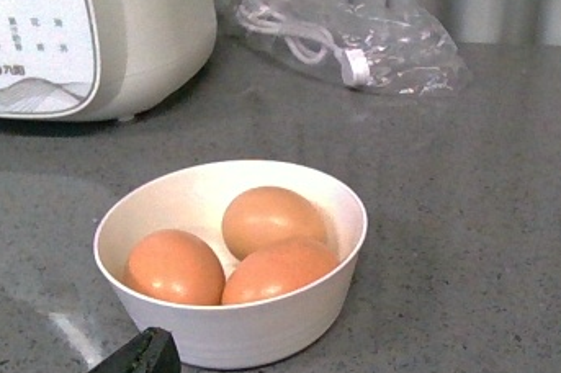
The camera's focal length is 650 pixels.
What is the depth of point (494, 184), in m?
0.424
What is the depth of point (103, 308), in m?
0.311
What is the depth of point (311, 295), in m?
0.257
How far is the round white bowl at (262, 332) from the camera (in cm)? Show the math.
Physical span ≈ 10.6 cm
Edge pixels: (97, 265), (355, 265)
Span in the image = 355 − 97 = 258 px
Distance = focal length × physical span ÷ span in the image = 650 × 10.6 ÷ 258 = 26.7 cm
